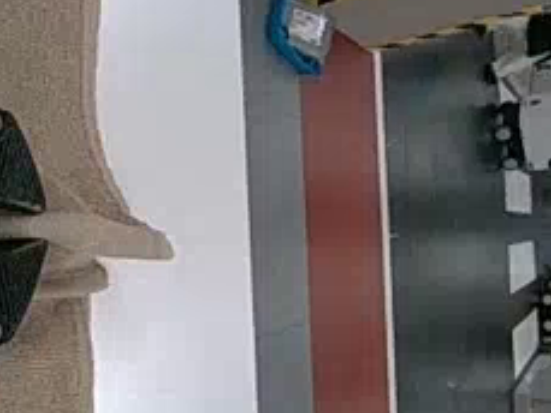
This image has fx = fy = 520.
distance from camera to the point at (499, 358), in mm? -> 5467 mm
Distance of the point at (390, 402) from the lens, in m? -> 2.895 m
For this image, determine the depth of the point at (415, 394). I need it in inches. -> 127.5 in
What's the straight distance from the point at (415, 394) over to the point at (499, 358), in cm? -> 266.3 cm
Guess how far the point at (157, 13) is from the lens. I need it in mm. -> 361 mm
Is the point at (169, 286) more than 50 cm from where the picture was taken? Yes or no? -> No
